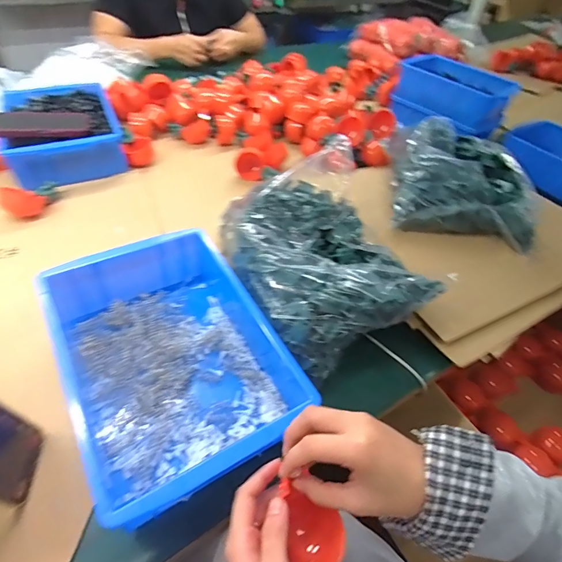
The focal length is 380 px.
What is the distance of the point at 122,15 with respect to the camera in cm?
126.0

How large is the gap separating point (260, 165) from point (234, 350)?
1.473ft

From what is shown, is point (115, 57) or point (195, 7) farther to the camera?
point (195, 7)

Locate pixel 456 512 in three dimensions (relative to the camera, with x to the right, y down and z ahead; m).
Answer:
(0.132, 0.173, 0.281)

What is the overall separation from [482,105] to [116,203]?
856mm

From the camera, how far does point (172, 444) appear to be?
39.5cm

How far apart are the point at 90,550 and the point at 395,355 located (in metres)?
0.38

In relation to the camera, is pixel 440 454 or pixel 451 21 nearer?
pixel 440 454

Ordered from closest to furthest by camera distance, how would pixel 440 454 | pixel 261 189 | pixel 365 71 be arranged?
pixel 440 454 < pixel 261 189 < pixel 365 71

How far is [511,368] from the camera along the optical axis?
716 mm

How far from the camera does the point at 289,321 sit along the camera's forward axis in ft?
1.45

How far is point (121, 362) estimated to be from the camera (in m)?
0.44

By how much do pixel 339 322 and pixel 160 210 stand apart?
408mm

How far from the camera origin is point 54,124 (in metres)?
0.74

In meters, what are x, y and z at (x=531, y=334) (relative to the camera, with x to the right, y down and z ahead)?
(0.510, 0.109, 0.765)

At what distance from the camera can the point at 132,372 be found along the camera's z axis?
0.43 metres

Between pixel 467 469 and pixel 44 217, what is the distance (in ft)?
2.31

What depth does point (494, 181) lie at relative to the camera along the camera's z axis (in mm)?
764

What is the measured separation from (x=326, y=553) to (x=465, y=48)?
183.9 cm

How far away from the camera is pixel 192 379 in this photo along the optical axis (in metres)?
0.44

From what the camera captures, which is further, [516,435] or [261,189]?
[516,435]

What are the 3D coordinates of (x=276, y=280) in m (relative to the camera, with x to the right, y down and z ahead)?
(-0.006, 0.000, 0.463)

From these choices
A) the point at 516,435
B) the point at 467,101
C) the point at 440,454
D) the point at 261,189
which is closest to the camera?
the point at 440,454
